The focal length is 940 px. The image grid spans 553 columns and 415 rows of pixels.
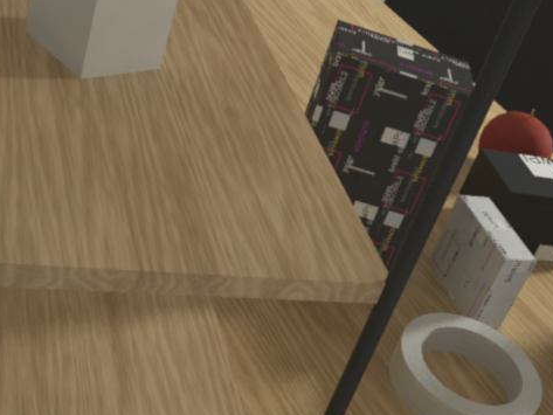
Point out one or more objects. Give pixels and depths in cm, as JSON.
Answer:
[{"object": "box", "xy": [544, 202], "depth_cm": 79.8}]

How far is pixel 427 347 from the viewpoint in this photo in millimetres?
681

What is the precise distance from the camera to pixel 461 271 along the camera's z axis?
73.8 centimetres

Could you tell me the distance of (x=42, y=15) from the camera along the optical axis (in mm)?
492

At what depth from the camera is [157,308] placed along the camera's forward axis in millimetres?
621

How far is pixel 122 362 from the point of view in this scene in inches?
22.51

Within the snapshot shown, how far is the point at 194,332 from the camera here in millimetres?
612

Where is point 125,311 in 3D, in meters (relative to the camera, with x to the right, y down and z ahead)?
(-0.096, 0.067, 0.610)

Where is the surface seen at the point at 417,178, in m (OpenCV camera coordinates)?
(0.102, -0.021, 0.676)

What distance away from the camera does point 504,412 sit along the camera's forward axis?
0.616 metres

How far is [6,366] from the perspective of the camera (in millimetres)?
544
